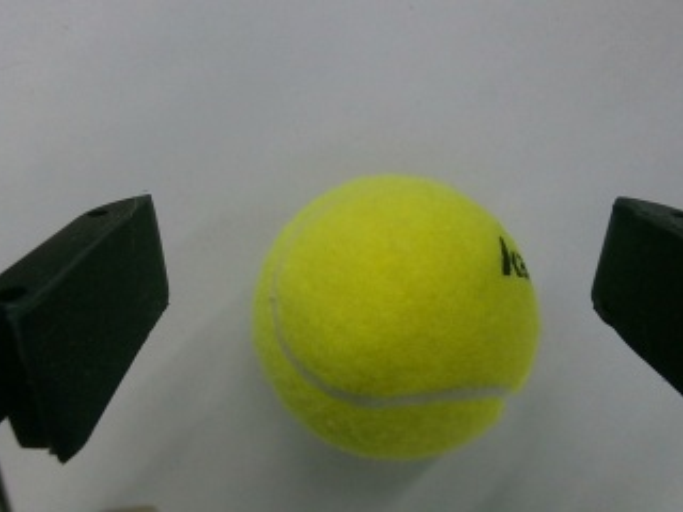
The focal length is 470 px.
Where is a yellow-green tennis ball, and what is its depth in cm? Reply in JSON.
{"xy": [398, 310], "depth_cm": 8.1}
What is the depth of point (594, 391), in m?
0.14
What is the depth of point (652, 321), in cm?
7.9
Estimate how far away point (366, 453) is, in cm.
9.4
